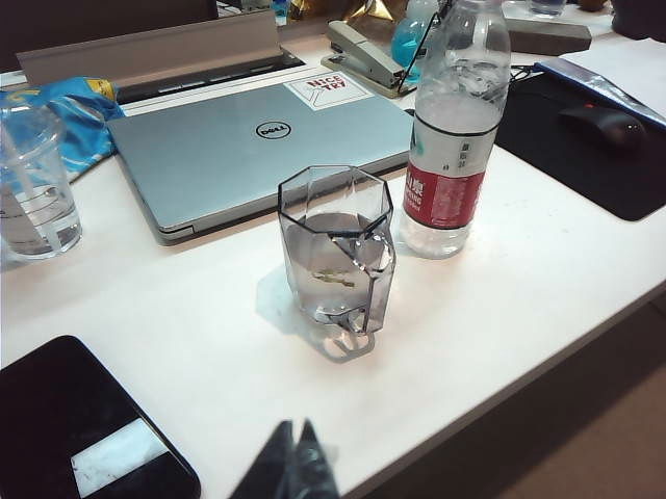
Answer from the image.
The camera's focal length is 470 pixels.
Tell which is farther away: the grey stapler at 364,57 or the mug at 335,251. The grey stapler, by depth.
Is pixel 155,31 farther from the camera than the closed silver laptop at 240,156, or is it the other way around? pixel 155,31
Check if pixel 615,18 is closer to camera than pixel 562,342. no
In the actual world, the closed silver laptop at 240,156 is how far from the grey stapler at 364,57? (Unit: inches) Looks like 11.1 inches.
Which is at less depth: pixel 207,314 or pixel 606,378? Pixel 207,314 is closest.
